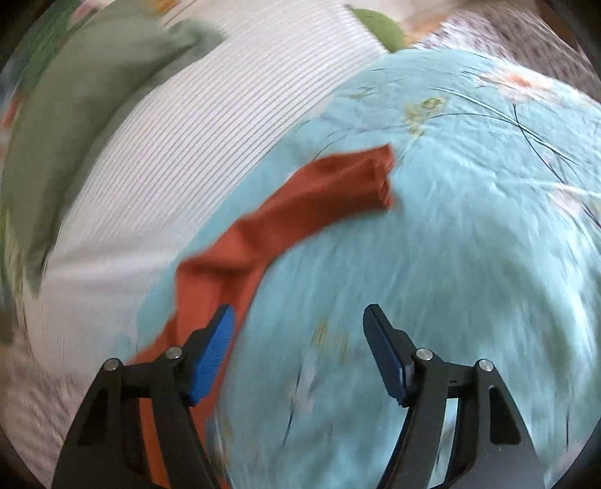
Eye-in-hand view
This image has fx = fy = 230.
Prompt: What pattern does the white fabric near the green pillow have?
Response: It has thin, dark parallel stripes.

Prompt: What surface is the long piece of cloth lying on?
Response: It is lying on a light blue fabric cover, which looks like bedding.

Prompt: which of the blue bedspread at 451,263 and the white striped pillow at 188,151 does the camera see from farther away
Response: That's the white striped pillow.

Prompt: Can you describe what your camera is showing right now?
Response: My black gripper is open over a light blue floral cover with a strip of rust-orange cloth lying on it, and there is striped white fabric and a green pillow at the upper left.

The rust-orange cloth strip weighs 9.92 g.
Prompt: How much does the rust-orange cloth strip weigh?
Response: It weighs 9.92 g.

